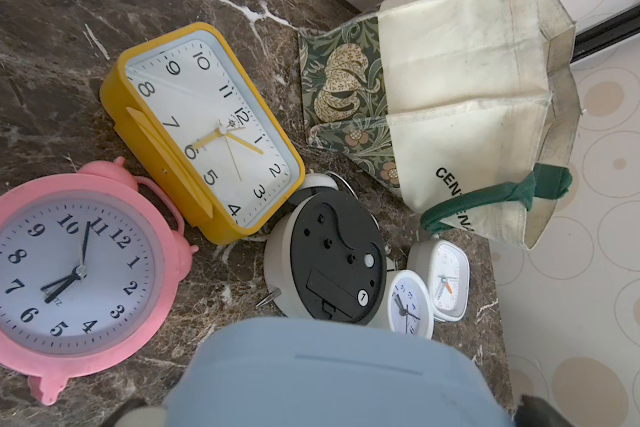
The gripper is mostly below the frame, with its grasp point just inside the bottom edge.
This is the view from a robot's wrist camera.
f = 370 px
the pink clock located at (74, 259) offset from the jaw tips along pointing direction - 11.6 centimetres
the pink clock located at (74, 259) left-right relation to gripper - left
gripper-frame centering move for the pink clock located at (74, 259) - left by 14.8 centimetres, down by 3.2 centimetres
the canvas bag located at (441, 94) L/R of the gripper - right
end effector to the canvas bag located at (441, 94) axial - 30.4 centimetres
